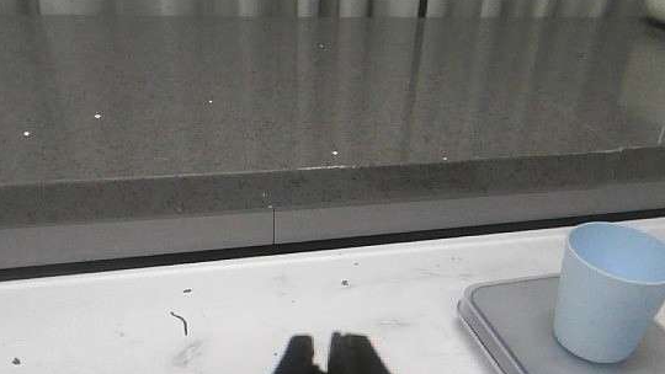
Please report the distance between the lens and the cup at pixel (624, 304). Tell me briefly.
The camera is separated from the cup at pixel (624, 304) by 401 mm.
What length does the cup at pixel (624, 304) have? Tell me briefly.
The real-world length of the cup at pixel (624, 304) comes to approximately 100 mm.
